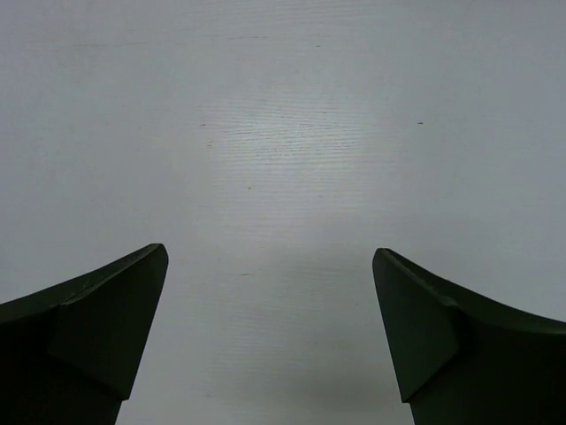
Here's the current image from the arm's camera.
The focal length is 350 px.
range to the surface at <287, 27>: 330 millimetres.
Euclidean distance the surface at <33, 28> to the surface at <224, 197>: 284 millimetres.
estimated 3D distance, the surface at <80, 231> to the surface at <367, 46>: 333 millimetres.
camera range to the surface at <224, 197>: 330 millimetres.
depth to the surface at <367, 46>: 319 millimetres.
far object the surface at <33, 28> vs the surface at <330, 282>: The surface at <33, 28>.
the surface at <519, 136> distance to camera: 297 millimetres.
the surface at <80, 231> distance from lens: 349 millimetres.
